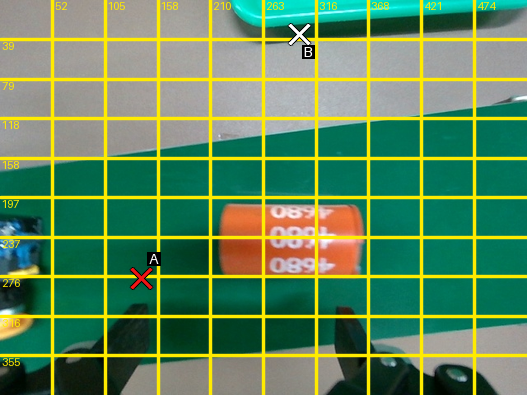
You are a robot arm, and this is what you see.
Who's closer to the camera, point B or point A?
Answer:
Point A is the nearer one.
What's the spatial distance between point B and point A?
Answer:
Roughly 23.5 cm.
